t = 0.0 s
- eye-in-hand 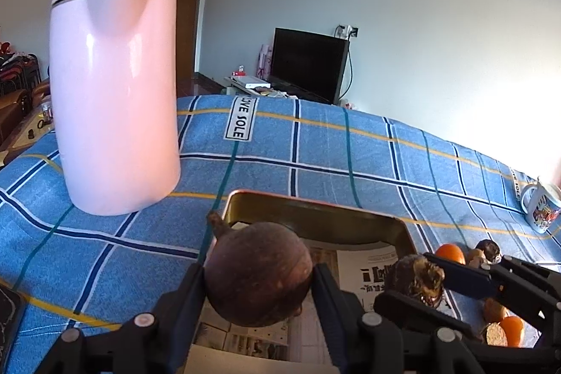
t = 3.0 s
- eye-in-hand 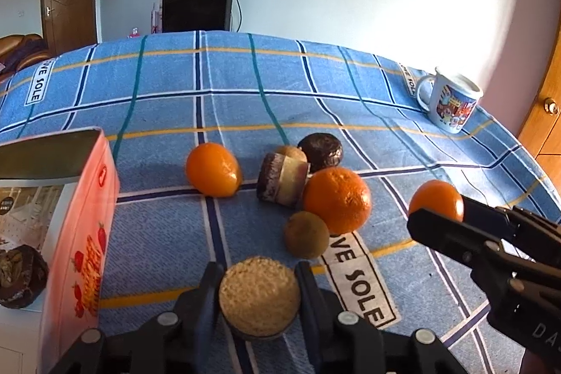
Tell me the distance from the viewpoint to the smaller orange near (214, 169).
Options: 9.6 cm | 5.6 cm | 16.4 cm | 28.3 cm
16.4 cm
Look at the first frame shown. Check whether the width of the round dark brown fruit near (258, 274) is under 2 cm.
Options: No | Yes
No
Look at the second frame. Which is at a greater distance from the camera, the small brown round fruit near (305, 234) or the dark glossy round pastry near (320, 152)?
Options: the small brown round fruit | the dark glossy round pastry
the dark glossy round pastry
